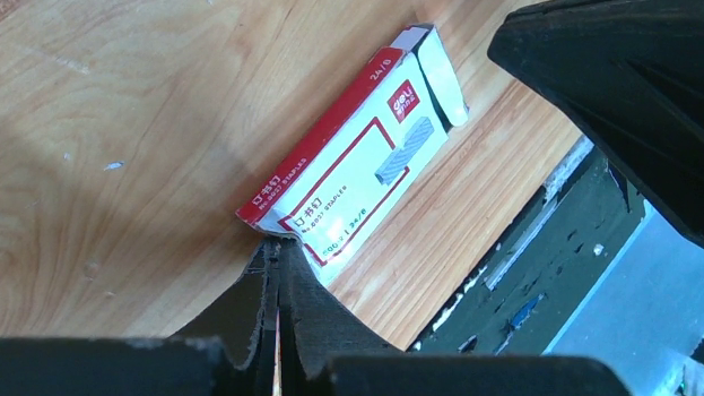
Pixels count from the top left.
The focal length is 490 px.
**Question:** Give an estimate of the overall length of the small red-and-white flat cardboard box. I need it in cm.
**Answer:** 7.3 centimetres.

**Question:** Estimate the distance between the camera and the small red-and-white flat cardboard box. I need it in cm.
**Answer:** 14.5 centimetres.

